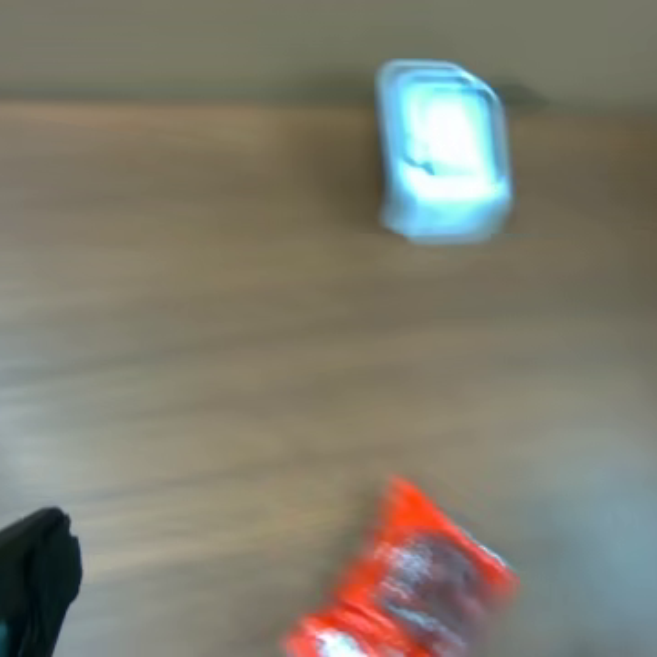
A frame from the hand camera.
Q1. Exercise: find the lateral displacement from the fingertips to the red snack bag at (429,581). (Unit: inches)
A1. Right 1.5 in.

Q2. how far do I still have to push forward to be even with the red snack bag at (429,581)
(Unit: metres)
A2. 0.218 m.

